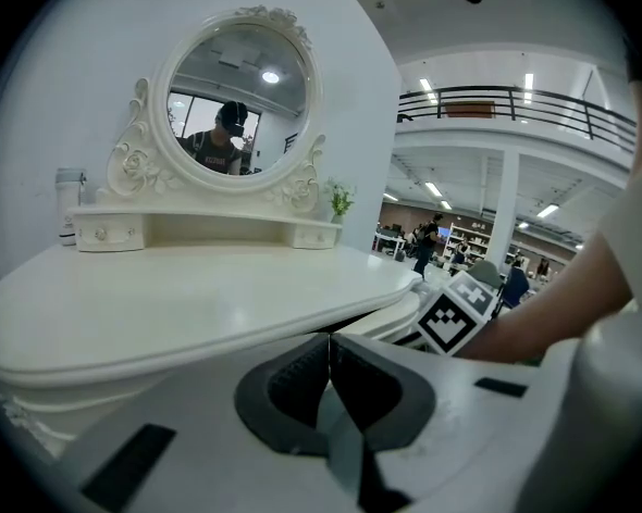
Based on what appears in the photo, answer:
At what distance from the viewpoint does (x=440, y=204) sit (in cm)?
429.2

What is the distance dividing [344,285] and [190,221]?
40.0 centimetres

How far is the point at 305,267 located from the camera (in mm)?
367

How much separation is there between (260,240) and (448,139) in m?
3.194

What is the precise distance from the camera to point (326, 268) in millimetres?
384

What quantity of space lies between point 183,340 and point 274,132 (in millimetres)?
597

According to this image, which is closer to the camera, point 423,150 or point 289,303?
point 289,303

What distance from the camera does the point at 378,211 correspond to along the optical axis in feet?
3.281

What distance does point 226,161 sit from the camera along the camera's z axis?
396 mm

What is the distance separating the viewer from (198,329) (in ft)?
0.447

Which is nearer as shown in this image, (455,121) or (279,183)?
(279,183)

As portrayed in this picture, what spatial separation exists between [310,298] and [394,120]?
49.40 inches

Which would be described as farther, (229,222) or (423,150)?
(423,150)

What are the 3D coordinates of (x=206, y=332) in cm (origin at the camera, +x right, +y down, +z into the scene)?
(-11.4, 7.6, 13.7)

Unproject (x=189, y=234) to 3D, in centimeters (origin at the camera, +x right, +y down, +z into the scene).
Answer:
(-34.7, -5.7, 36.6)

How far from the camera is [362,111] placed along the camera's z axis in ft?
2.065

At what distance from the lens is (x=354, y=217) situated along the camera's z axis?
0.829 meters
